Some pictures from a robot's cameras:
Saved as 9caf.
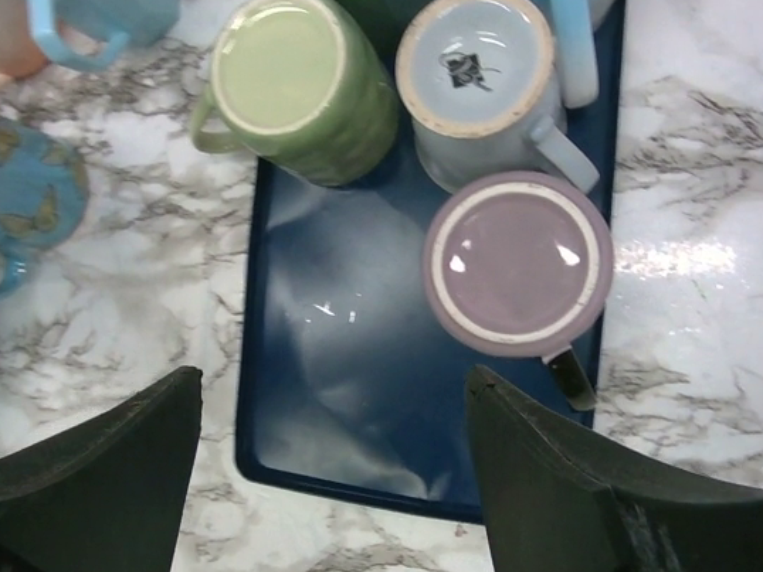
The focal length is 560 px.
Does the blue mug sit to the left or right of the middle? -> left
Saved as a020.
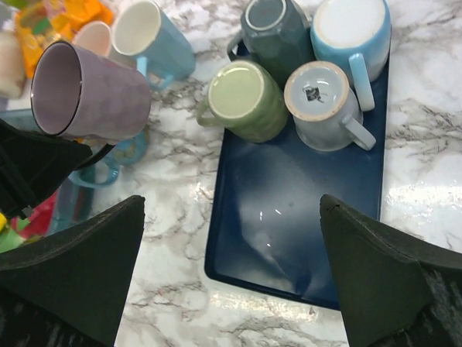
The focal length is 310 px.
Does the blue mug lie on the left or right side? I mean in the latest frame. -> right
